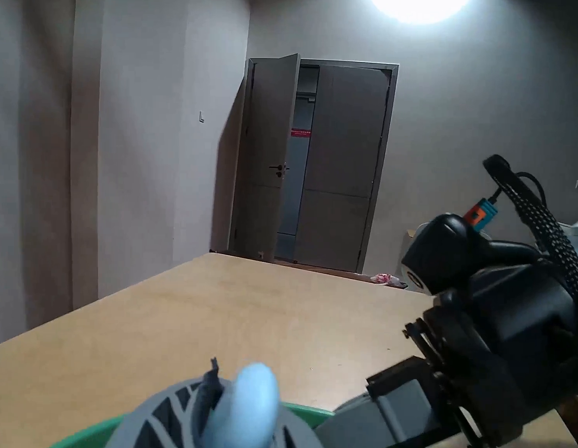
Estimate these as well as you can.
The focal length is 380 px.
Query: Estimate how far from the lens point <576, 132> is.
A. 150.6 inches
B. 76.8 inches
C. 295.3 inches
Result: A
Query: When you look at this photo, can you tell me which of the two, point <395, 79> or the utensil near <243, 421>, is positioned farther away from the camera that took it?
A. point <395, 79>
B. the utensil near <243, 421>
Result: A
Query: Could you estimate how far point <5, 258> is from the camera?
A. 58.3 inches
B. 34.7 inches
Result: A
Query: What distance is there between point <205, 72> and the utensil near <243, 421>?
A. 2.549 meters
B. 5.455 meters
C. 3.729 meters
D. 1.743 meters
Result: C
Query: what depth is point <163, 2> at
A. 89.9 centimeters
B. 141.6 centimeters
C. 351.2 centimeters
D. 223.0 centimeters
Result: D
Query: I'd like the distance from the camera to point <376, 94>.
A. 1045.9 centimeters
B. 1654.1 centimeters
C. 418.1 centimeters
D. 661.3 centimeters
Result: C
